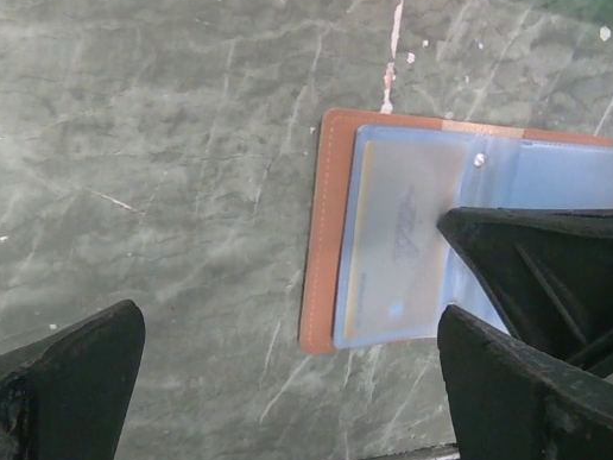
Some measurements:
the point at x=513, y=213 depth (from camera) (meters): 0.21
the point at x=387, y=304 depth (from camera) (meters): 0.24
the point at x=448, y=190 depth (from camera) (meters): 0.23
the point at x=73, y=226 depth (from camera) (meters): 0.18
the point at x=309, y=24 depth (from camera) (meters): 0.19
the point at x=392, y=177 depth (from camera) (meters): 0.22
